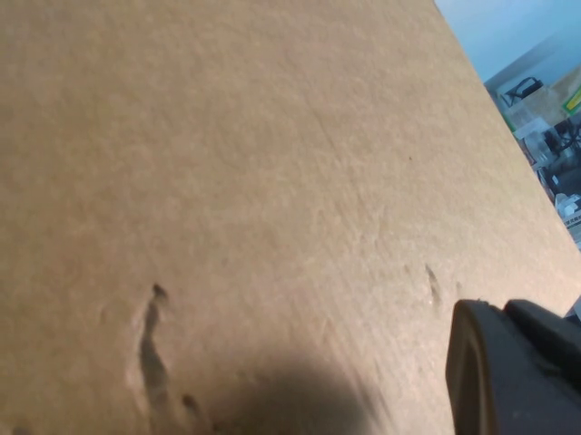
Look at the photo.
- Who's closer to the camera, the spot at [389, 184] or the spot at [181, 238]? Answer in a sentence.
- Looking at the spot at [389, 184] and the spot at [181, 238], the camera sits closer to the spot at [181, 238].
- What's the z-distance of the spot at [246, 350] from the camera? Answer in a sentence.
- The distance from the camera to the spot at [246, 350] comes out to 11.4 centimetres.
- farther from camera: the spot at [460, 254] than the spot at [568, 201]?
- Nope.
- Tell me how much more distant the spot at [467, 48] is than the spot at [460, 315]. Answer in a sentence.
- Depth-wise, the spot at [467, 48] exceeds the spot at [460, 315] by 79.8 centimetres.
